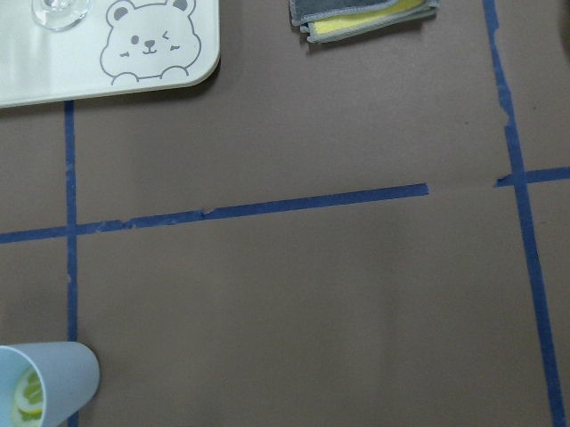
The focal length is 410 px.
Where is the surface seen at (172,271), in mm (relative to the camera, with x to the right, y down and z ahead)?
(-100, 53, 364)

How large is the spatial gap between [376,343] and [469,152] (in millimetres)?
175

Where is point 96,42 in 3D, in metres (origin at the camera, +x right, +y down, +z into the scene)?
(-0.187, -0.168, 0.407)

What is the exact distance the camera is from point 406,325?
33.0 cm

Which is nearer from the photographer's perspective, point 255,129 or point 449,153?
point 449,153

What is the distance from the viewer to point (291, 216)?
0.35 m

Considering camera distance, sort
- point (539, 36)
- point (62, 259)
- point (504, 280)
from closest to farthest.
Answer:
point (504, 280) < point (539, 36) < point (62, 259)

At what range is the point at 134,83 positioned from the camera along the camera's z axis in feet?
1.29

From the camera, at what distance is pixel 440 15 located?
0.36m

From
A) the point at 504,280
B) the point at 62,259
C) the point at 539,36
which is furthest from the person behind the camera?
the point at 62,259

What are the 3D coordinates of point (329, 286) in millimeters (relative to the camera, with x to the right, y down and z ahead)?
(36, 62, 343)

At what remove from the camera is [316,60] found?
37.2 centimetres

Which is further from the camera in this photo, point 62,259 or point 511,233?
point 62,259

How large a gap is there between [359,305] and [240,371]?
0.370 ft

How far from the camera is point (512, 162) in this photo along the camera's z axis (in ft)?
1.10

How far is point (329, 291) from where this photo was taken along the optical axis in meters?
0.34

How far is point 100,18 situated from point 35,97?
0.10 metres

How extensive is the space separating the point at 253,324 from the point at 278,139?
162mm

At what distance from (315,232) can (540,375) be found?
20.2 cm

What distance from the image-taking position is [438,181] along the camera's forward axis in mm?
342

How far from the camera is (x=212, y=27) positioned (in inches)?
15.26

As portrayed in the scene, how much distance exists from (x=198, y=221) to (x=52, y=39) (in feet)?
0.81
